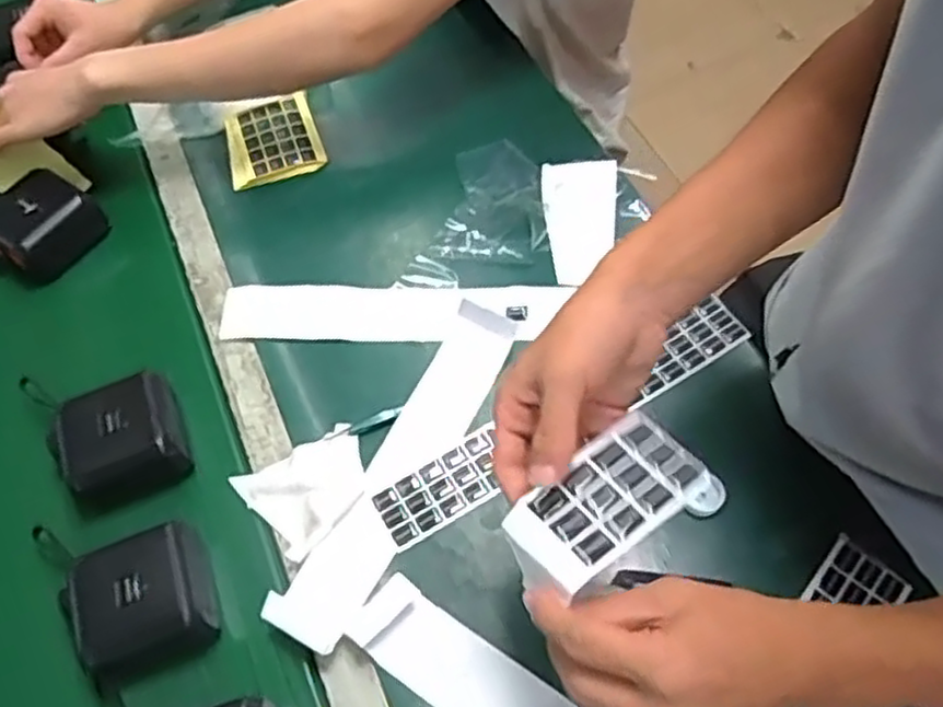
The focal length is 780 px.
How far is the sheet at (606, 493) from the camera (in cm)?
41.7
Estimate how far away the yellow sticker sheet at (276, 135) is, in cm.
84.4
